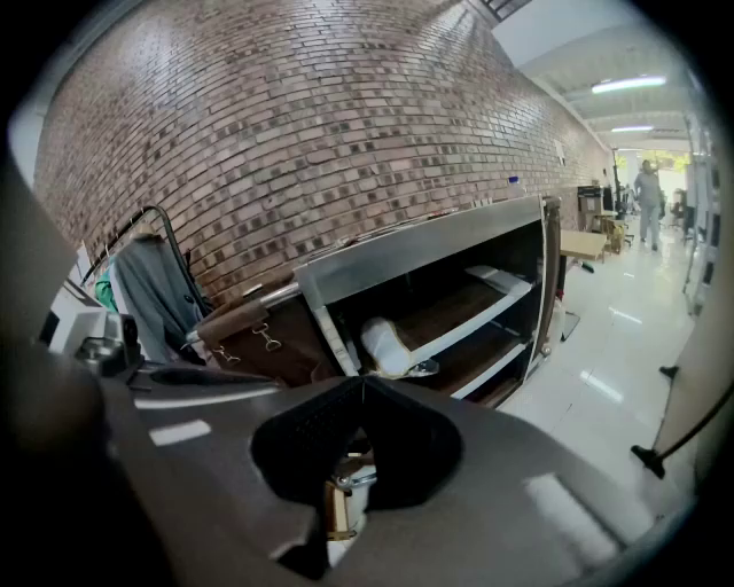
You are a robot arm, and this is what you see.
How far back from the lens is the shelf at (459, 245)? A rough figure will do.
333 millimeters
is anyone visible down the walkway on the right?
Yes, one person in the background
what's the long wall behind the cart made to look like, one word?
Brick
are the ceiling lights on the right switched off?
No, the ceiling lights are on.
